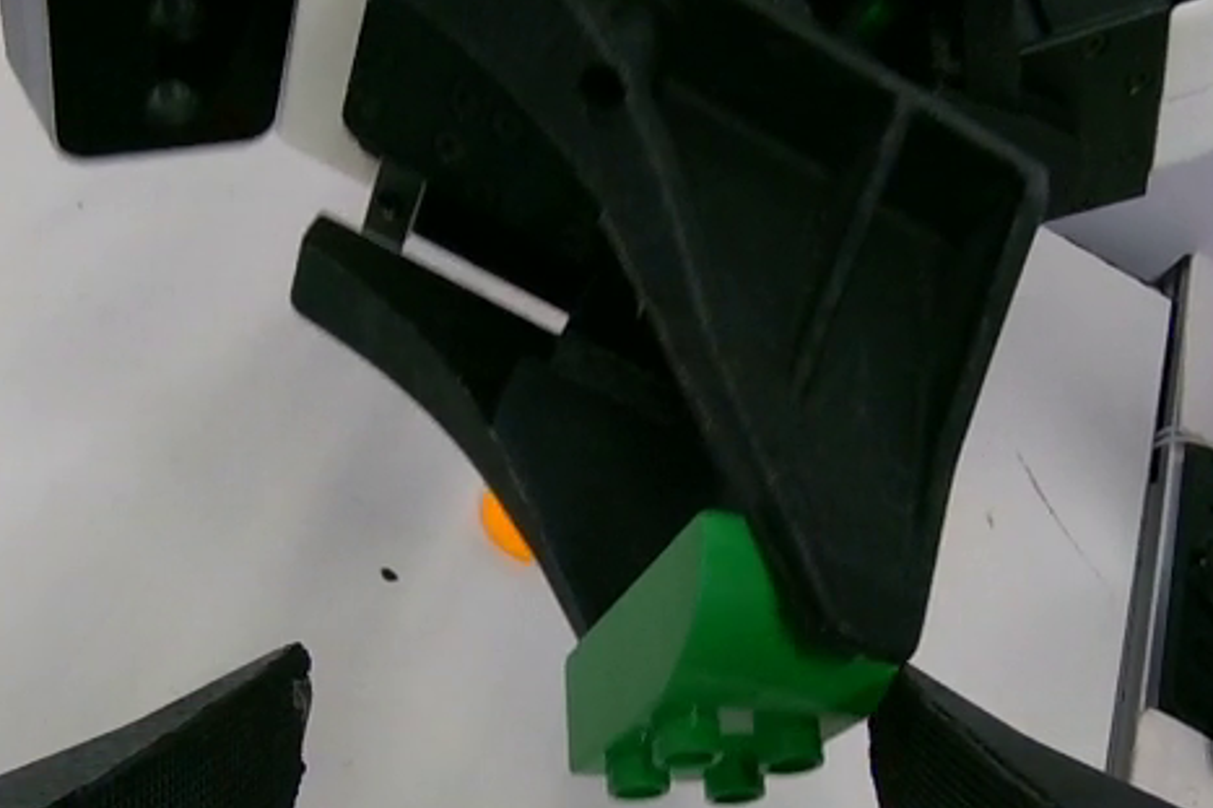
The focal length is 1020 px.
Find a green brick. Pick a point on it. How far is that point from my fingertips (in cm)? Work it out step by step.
Where the fingertips would meet: pixel (584, 673), depth ≈ 14.9 cm
Green brick: pixel (712, 663), depth ≈ 12.6 cm
Ahead = object depth − fingertip depth = 12.6 − 14.9 = -2.3 cm
Right of the fingertips ≈ 1.7 cm
Down from the fingertips ≈ -0.4 cm
Distance = √(ahead² + right² + down²) = √((-2.3)² + 1.7² + (-0.4)²) = 2.9 cm
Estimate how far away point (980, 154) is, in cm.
14.3
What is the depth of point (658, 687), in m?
0.131
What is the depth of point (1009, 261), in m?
0.141
